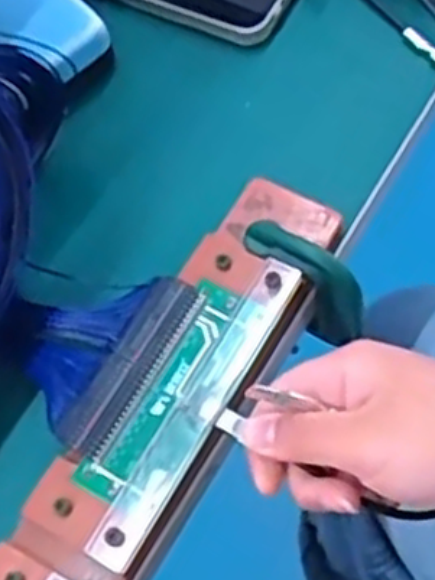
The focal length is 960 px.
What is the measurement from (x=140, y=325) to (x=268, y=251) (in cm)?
6.4

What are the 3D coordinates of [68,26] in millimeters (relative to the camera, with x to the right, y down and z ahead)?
(-73, -130, 474)

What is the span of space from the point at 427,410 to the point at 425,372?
21 mm

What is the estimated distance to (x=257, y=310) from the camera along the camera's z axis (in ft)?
1.36

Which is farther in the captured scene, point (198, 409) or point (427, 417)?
point (198, 409)

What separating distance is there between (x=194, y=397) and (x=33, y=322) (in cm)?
7.9

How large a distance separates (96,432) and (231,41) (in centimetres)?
22.0

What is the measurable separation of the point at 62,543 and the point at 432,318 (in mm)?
247

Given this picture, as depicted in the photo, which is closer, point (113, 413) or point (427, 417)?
point (427, 417)

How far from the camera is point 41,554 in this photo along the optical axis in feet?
1.28

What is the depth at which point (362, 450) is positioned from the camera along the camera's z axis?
35.4 cm

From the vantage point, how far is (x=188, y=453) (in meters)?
0.39

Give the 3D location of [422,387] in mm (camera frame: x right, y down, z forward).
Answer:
(78, 37, 365)

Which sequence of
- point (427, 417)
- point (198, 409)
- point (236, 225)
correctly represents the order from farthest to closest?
point (236, 225) → point (198, 409) → point (427, 417)

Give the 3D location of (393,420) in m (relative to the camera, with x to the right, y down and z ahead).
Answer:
(0.065, 0.048, 0.354)

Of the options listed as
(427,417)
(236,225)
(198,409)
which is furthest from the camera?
(236,225)

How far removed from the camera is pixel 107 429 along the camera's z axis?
0.40 meters

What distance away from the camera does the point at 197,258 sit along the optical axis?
0.43 metres

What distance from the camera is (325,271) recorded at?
0.41 meters

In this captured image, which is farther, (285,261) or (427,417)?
(285,261)

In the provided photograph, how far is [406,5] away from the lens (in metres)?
0.48

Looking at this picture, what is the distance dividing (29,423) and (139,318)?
0.200 ft

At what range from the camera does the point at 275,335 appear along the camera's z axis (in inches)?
16.46
